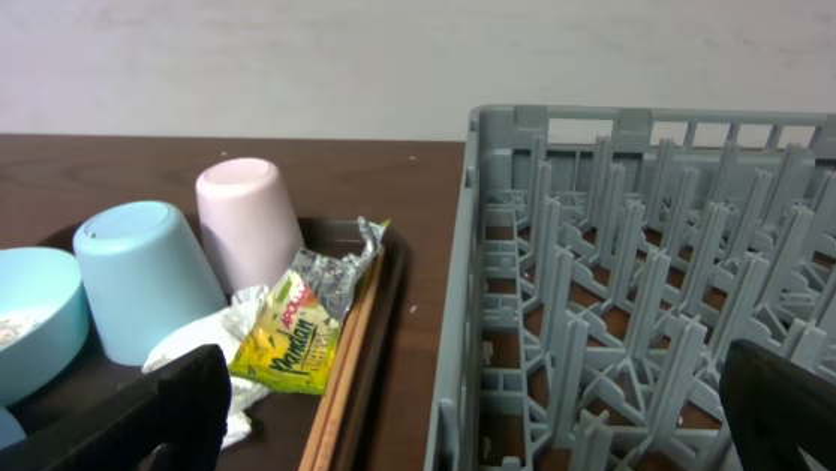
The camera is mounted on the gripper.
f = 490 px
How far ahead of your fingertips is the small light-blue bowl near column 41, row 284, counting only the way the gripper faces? 0.208m
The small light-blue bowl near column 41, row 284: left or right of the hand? Left
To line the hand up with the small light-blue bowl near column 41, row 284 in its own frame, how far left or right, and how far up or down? Left by 0.303m; down by 0.117m
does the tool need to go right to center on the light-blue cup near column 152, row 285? Nope
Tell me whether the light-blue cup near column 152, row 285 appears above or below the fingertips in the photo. Above
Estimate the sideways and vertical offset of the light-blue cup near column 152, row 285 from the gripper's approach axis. Left by 0.191m; down by 0.089m
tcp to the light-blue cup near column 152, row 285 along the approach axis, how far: 0.165m
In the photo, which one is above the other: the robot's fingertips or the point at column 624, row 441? The robot's fingertips
